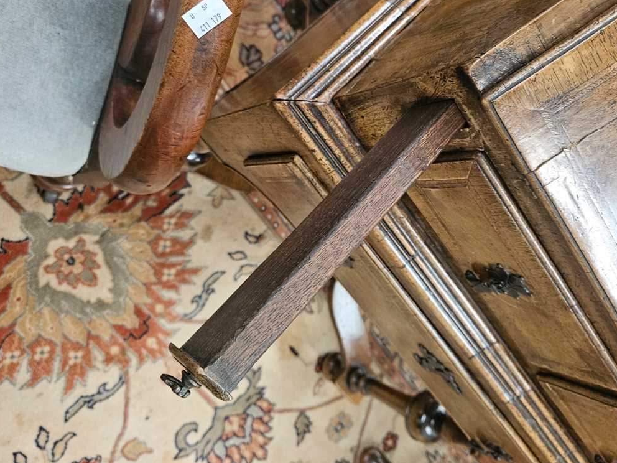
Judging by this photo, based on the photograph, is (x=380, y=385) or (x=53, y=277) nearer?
(x=53, y=277)

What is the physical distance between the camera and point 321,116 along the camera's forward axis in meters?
0.80

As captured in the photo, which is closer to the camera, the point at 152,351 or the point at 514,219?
the point at 514,219

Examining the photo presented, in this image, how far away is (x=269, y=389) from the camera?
1.87 m

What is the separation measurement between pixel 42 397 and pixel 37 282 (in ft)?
1.02

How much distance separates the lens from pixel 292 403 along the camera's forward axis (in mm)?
1924

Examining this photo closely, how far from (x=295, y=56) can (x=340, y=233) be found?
23.5 inches

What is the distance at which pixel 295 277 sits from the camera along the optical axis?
542 mm

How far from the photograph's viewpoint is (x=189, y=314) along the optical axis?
1.69 m

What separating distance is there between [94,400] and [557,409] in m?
1.20

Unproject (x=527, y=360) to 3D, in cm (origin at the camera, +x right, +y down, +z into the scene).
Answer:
(41, 24, 100)

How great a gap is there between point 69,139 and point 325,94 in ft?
1.40

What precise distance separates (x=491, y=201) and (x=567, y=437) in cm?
67

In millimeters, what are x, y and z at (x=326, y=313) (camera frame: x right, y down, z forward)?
(70, 306, 2029)

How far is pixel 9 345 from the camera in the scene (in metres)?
1.42

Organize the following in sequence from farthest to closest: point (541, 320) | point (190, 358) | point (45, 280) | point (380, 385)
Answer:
1. point (380, 385)
2. point (45, 280)
3. point (541, 320)
4. point (190, 358)

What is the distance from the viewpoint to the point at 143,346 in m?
1.63

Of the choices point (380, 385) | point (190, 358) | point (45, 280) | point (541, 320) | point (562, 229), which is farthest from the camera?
point (380, 385)

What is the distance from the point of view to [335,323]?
6.41 feet

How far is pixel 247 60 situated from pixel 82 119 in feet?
3.42

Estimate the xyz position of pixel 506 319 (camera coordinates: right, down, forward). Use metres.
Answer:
(0.35, 0.15, 0.94)

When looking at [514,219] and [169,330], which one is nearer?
[514,219]

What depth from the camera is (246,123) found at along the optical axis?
0.97 metres
